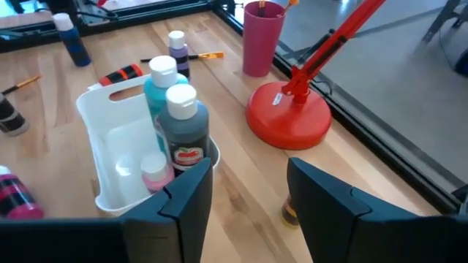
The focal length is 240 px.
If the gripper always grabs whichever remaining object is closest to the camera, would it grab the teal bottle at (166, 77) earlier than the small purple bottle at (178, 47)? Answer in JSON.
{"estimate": "yes"}

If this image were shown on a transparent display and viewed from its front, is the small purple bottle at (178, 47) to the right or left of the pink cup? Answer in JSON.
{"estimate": "left"}

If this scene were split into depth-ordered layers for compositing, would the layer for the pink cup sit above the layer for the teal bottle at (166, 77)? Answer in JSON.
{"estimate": "no"}

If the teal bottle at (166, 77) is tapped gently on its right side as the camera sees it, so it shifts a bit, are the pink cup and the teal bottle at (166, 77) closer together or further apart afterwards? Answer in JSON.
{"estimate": "further apart"}

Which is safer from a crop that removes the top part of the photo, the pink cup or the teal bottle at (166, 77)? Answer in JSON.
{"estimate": "the teal bottle"}

